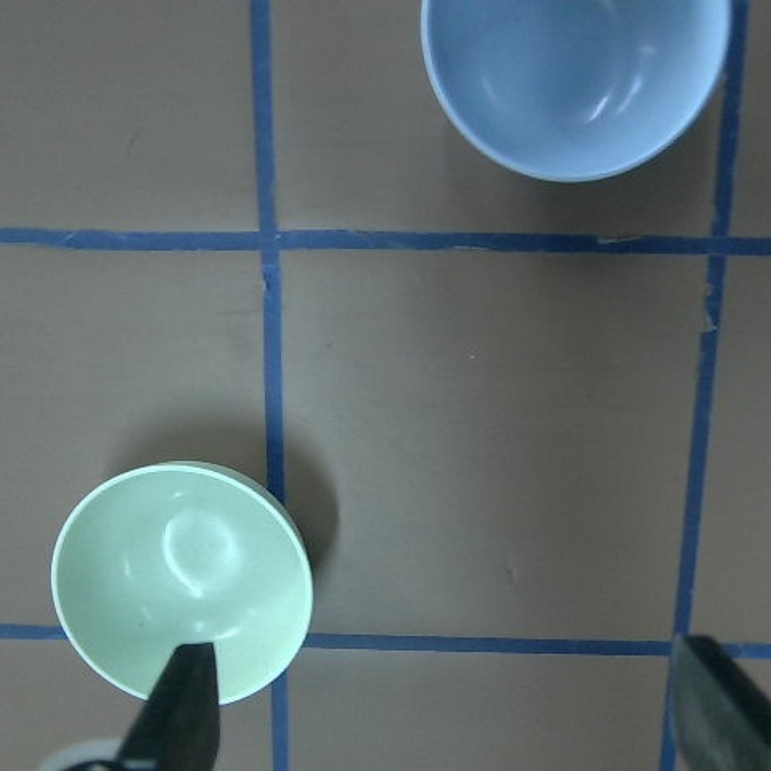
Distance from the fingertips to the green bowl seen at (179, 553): 31 cm.
